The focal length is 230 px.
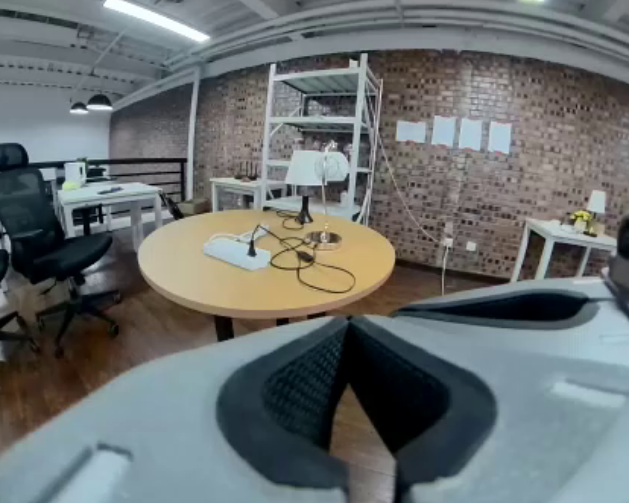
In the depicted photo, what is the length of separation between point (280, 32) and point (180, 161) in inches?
102.72

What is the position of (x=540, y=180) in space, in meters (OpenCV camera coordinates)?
(2.157, -0.603, 1.504)

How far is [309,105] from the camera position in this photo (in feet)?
7.841

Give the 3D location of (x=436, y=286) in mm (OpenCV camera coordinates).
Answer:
(1172, 374, 2056)

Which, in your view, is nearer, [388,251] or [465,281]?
[388,251]

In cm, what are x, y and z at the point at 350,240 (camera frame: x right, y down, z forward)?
(14.8, -4.3, 95.0)

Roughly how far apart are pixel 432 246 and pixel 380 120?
145.9 cm

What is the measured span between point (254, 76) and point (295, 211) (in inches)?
102.97

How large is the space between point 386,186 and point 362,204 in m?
0.328

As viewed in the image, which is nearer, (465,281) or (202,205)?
(465,281)

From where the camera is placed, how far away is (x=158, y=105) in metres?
3.707

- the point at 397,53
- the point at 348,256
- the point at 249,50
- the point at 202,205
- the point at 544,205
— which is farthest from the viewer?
the point at 202,205

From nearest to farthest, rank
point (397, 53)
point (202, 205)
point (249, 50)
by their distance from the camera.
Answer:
1. point (397, 53)
2. point (249, 50)
3. point (202, 205)

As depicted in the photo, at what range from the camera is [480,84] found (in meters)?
1.477

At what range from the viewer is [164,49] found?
2532 millimetres

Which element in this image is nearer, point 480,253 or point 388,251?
point 388,251

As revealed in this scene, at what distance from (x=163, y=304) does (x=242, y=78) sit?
306.5 cm

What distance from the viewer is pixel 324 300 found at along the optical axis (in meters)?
0.548

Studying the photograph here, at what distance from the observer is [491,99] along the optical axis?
1483 mm

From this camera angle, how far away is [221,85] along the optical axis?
2.917 meters

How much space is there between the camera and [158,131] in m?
3.852

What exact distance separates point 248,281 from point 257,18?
3280 millimetres

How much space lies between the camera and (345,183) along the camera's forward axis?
8.149ft
